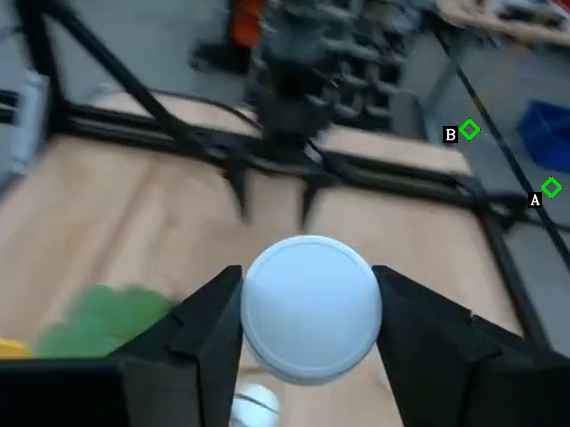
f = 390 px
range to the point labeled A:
262.7 cm
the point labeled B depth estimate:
287.0 cm
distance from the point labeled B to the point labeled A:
66.0 cm
